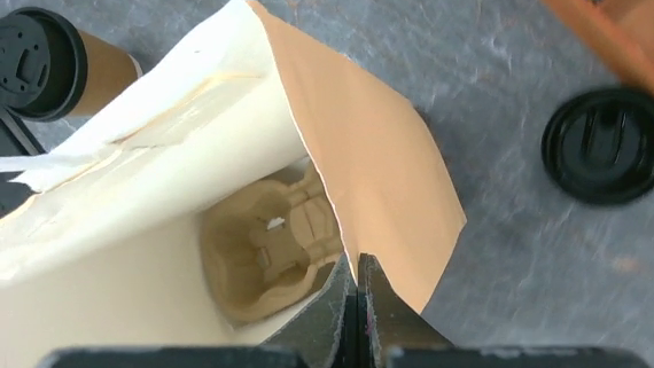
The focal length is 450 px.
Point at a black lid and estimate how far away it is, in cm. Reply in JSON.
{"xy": [610, 138], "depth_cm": 33.8}
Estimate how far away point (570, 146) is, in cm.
34.0
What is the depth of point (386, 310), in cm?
9.5
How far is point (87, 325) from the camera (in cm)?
22.9
